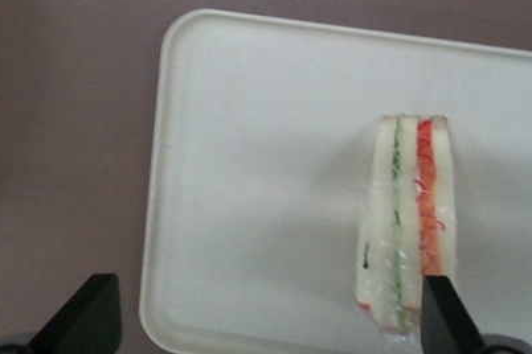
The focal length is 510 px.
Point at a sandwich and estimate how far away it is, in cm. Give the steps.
Position in the image: (408, 231)
Endpoints: (402, 336), (412, 116)
Apparent size = √((412 − 402)² + (336 − 116)²) = 220 px
True size ≈ 14.3 cm
Depth = focal length × true size / apparent size = 510 × 14.3 / 220 = 33.1 cm
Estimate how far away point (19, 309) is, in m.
0.419
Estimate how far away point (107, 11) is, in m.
0.378
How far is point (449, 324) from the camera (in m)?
0.118
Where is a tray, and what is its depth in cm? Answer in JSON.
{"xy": [256, 190], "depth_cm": 38.5}
